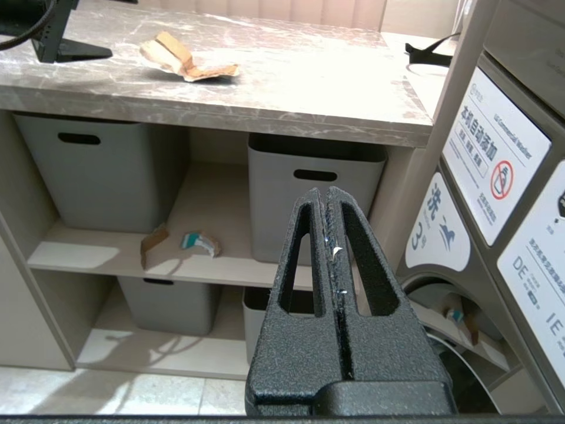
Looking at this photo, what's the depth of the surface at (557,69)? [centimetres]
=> 25.3
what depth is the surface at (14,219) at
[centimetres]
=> 74.9
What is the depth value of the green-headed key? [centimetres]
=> No green-headed key visible.
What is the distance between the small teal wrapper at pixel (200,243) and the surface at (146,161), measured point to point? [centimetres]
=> 21.6
